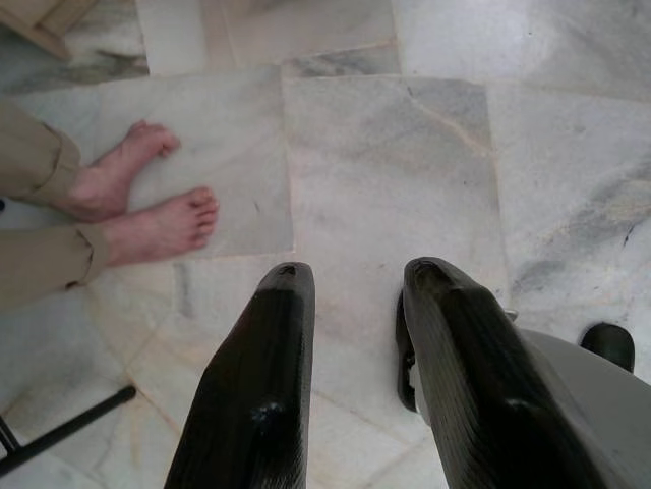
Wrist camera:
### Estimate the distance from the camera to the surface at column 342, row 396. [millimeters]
643 millimetres.

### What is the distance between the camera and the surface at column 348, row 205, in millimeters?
663 millimetres.

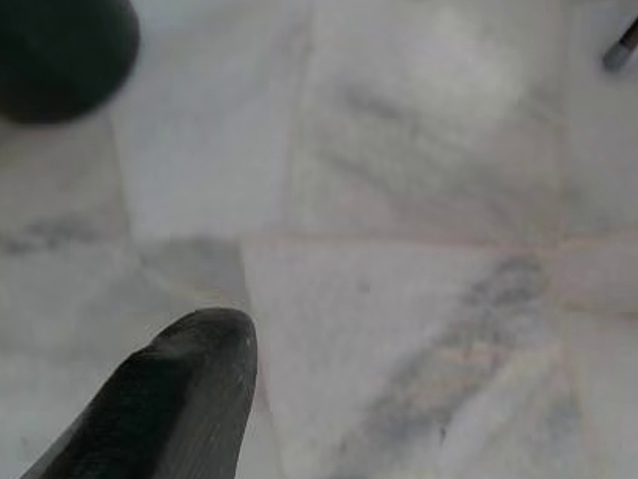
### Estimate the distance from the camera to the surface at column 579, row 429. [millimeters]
629 millimetres.

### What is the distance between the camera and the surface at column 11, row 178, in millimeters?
869 millimetres.

